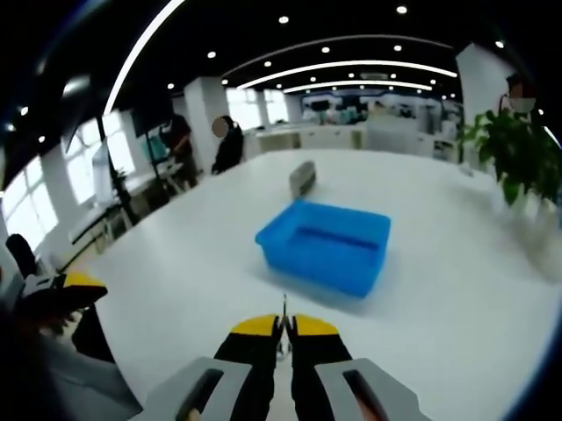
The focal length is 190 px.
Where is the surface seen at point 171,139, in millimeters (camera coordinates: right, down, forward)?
(-1399, -1045, 1847)

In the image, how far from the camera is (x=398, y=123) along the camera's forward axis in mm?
1136

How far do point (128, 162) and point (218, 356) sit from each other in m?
4.639

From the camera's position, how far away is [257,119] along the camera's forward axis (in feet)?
16.857

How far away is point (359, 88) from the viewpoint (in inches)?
162.82

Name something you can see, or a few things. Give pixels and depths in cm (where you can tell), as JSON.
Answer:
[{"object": "white table", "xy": [202, 263], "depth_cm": 30.8}, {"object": "grey bar-shaped fitting", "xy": [303, 178], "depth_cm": 44.4}, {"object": "blue container", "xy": [326, 244], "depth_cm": 29.8}, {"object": "potted plant", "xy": [519, 148]}, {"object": "tweezers", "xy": [284, 305]}]

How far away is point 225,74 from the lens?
312.9 cm

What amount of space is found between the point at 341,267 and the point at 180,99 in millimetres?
5153

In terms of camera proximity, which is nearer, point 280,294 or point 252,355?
point 252,355

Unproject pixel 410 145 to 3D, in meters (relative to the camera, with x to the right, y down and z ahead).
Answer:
(1.014, -0.626, 1.134)

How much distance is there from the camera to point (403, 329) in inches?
5.97

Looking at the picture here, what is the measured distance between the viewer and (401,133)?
3.760 ft

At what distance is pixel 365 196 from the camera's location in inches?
16.81

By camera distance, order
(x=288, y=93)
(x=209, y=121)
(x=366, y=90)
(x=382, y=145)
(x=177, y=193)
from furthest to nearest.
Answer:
(x=288, y=93) > (x=366, y=90) > (x=209, y=121) > (x=177, y=193) > (x=382, y=145)

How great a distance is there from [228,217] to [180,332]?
0.305m

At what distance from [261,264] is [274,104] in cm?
616.7

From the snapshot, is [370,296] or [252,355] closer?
[252,355]

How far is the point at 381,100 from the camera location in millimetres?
3913
